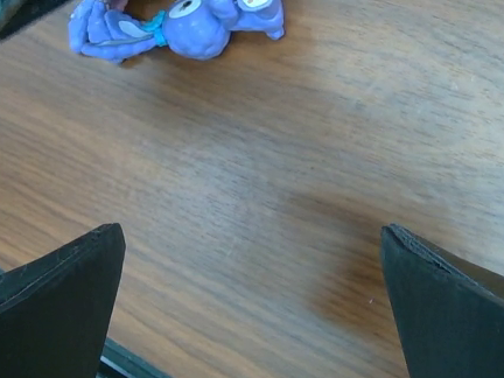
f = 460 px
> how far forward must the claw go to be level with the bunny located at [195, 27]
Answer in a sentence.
In the gripper's forward direction, the gap from the tips to the bunny located at [195, 27] measures 9.4 cm.
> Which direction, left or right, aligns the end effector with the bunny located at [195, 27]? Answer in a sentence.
The bunny located at [195, 27] lies to the gripper's left.
